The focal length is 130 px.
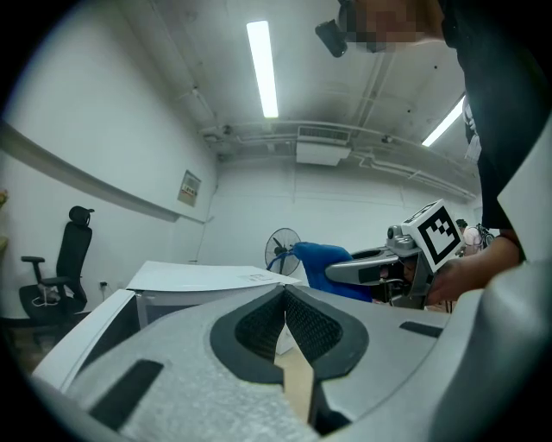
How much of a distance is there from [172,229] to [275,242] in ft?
5.566

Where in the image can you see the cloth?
(321, 262)

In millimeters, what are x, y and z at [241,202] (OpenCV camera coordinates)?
(-777, -380, 2600)

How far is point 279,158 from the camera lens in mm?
2721

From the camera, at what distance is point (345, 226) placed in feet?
7.789

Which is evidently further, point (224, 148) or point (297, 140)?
point (224, 148)

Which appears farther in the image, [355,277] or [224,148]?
[224,148]

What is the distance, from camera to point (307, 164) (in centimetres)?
272.7

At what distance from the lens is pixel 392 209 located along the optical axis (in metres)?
2.397

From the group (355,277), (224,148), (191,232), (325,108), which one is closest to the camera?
(355,277)

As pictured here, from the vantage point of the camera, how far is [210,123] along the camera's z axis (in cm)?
188.4

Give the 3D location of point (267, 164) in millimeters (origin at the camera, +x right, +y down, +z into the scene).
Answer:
(-271, -1263, 2777)

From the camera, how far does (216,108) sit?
1677 mm

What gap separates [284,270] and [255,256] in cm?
60.4

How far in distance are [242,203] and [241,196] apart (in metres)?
0.160

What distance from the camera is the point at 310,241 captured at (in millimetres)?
2352

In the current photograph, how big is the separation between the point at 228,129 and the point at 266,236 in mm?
1959

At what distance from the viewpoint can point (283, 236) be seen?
6.920 ft
